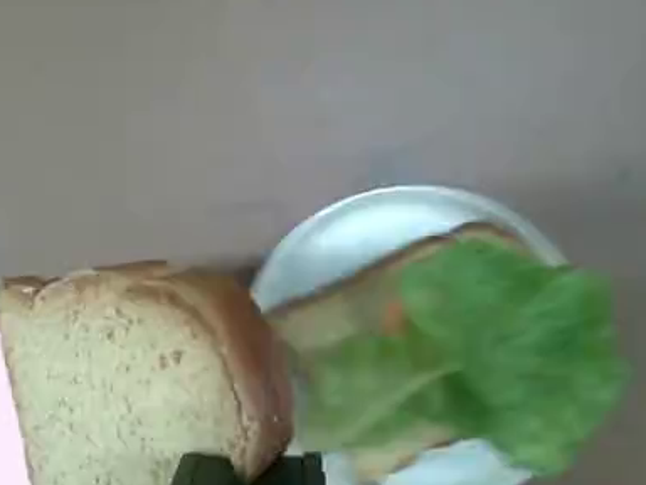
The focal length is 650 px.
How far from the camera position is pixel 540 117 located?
353 millimetres

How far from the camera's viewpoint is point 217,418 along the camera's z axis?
14.1 centimetres

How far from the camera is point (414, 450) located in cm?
35.5

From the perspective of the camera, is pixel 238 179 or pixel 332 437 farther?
pixel 238 179

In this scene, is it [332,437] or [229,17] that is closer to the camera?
[332,437]

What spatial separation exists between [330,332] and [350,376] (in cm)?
3.8

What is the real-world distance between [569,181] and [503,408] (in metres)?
0.13

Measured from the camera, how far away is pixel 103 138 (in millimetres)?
384

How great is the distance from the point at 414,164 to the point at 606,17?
0.12 metres

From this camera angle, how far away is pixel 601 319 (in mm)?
328

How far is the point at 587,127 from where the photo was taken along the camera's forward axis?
35.1 cm

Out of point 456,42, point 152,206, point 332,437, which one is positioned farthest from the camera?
point 152,206

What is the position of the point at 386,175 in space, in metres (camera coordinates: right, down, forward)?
(0.035, -0.036, 0.366)

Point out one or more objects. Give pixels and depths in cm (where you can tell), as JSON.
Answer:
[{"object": "plate", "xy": [330, 251], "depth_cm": 36.6}, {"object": "top bread slice", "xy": [145, 401]}, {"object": "lettuce", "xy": [490, 361], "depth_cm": 32.5}]

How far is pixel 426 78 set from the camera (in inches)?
14.10

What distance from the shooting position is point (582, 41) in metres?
0.35

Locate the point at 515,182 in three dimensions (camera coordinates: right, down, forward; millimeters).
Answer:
(103, -32, 358)

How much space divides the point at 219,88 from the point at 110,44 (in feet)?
0.23
